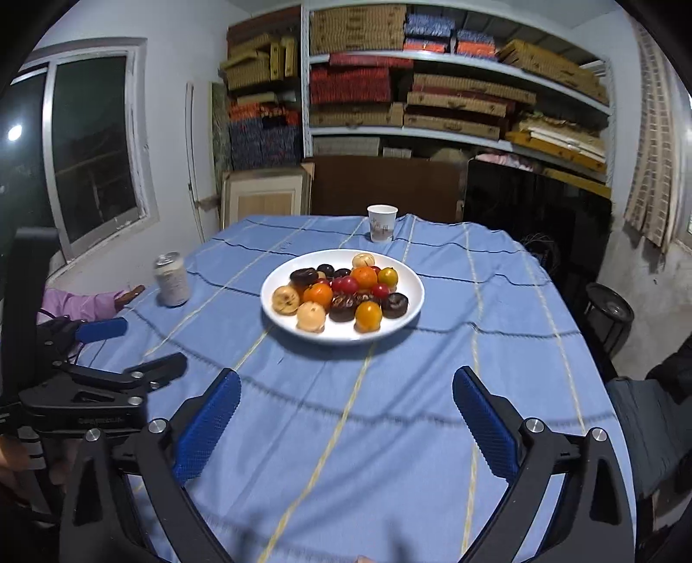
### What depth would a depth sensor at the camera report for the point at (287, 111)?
1.580 meters

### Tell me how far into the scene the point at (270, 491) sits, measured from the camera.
0.188 meters

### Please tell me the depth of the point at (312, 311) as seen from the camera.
0.356 meters

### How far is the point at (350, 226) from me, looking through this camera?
0.747 meters

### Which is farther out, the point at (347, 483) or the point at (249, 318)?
The point at (249, 318)

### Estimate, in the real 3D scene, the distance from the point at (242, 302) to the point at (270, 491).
0.324 meters

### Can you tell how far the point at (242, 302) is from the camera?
0.442 meters

